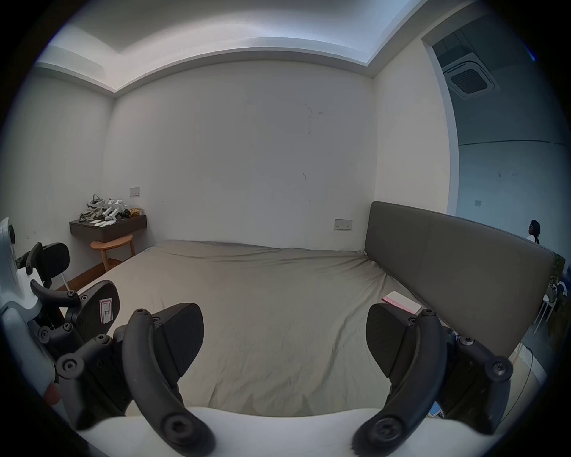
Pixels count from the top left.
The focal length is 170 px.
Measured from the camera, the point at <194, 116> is 121.9 cm away.
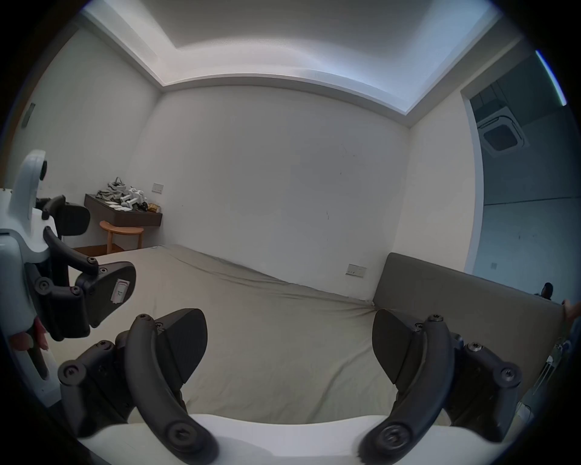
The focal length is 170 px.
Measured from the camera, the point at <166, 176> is 148.4 cm away.
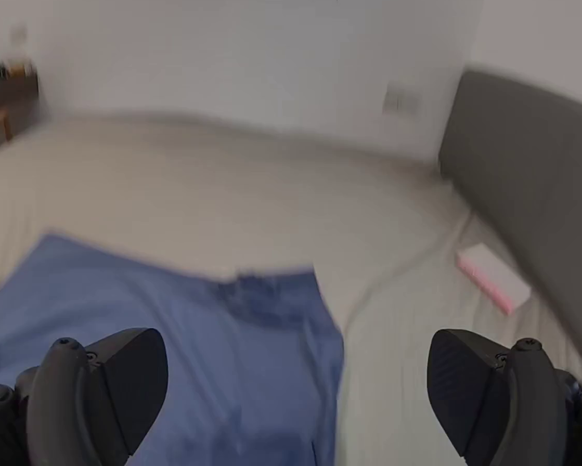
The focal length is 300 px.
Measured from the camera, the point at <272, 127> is 131.6 cm away.
